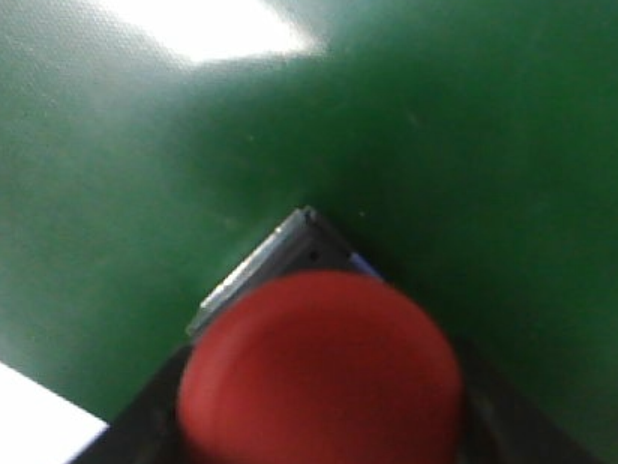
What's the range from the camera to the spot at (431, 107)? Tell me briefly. The depth of the spot at (431, 107) is 0.165 m.
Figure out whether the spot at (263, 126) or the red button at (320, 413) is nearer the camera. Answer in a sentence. Comparing the red button at (320, 413) and the spot at (263, 126), the smaller distance from the camera belongs to the red button at (320, 413).
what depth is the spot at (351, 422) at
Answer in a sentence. The image puts the spot at (351, 422) at a depth of 0.092 m.
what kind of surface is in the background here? A smooth, slightly shiny green surface
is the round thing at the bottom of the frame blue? No, it's red.
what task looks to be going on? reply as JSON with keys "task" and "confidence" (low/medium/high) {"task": "holding or approaching a rounded red object over a green surface", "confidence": "low"}
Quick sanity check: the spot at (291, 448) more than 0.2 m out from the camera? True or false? false
